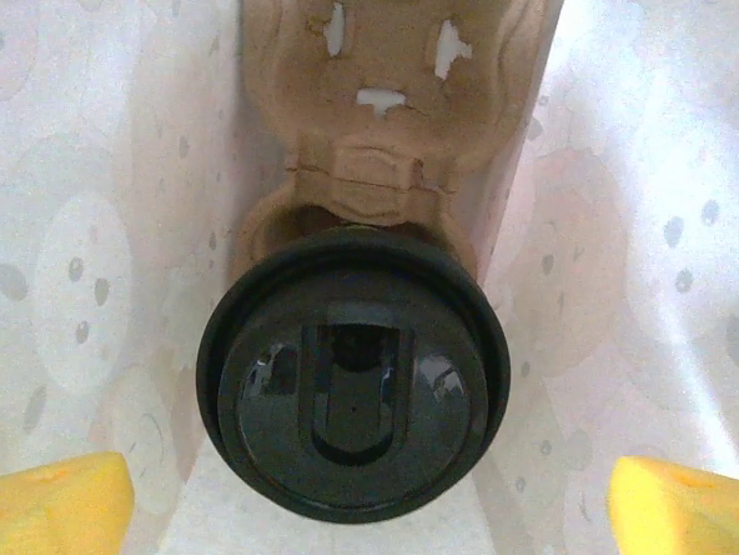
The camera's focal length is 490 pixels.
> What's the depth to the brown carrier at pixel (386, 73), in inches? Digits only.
8.8
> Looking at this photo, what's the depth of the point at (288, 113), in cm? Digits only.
19.6
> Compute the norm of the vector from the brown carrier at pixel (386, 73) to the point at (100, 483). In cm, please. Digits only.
19.8
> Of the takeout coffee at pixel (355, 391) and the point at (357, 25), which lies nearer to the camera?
takeout coffee at pixel (355, 391)
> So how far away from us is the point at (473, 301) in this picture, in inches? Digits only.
5.0
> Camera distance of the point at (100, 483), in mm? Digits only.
83
